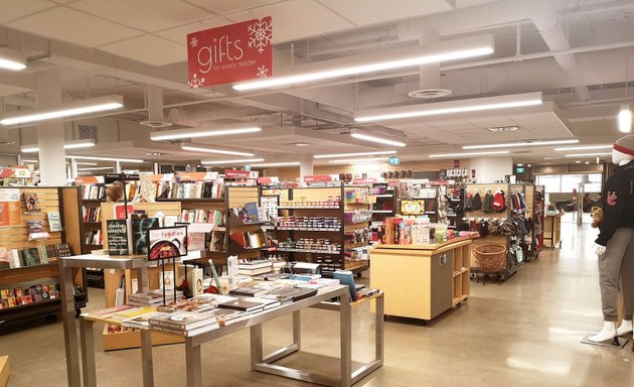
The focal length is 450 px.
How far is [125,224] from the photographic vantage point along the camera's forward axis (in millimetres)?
3070

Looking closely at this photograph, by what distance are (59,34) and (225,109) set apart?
9.38 m

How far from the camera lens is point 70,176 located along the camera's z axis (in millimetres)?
15688

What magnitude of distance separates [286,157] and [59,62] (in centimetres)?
1177

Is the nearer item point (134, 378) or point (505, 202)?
point (134, 378)

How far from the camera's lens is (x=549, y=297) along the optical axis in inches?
285

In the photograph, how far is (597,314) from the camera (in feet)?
20.4

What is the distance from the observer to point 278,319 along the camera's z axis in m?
6.20

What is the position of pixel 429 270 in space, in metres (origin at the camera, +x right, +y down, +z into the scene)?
(1.40, 0.96, 5.64)

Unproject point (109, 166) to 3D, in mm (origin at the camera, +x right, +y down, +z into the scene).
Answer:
(-9047, -1161, 19672)

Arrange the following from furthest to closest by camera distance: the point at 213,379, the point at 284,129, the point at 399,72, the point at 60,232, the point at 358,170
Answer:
the point at 358,170
the point at 284,129
the point at 399,72
the point at 60,232
the point at 213,379

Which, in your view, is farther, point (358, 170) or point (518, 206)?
point (358, 170)

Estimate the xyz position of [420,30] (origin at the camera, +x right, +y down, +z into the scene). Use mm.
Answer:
(1560, -2457, 6832)

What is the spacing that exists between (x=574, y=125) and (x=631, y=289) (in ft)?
32.1

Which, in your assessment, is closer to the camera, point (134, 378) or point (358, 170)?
point (134, 378)

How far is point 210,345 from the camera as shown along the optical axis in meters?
5.25

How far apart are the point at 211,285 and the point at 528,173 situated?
26.8 m

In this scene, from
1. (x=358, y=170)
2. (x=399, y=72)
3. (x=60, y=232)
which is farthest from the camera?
(x=358, y=170)

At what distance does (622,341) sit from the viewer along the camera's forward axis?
513cm

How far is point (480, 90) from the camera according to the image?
1020 cm

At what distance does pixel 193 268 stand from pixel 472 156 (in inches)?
686

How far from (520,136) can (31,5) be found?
447 inches

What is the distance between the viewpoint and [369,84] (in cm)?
1202
